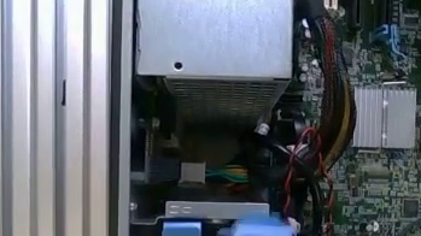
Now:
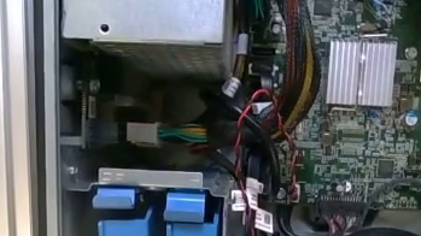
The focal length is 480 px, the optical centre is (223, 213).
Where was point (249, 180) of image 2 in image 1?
[289, 219]
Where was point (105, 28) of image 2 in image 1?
[179, 65]
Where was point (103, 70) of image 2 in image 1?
[159, 110]
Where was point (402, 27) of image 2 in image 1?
[417, 75]
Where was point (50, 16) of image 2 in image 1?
[127, 54]
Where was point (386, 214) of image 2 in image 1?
out of view
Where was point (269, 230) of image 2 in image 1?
out of view
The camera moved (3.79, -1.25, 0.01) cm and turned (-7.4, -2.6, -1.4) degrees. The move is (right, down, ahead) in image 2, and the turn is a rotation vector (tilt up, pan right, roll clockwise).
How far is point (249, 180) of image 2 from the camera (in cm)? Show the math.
In image 1: (289, 219)
Lens distortion: small
Without the rotation = (289, 219) rotated by (7.4, 2.6, 1.4) degrees = (312, 158)
Disparity in x = 312 - 249 = 63 px
Pixels from centre = 312 - 223 = 89 px
Depth = (focal length * move right - pixels from centre * move ahead) / disparity = (480 * 3.79 - 89 * 0.01) / 63 = (1819.2 - 0.89) / 63 = 1818.31 / 63 = 28.9 cm
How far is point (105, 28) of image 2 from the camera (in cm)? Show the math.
In image 1: (179, 65)
Lens distortion: small
Without the rotation = (179, 65) rotated by (7.4, 2.6, 1.4) degrees = (204, -6)
Disparity in x = 204 - 105 = 99 px
Pixels from centre = 204 - 223 = -19 px
Depth = (focal length * move right - pixels from centre * move ahead) / disparity = (480 * 3.79 - (-19) * 0.01) / 99 = (1819.2 - (-0.19)) / 99 = 1819.39 / 99 = 18.4 cm
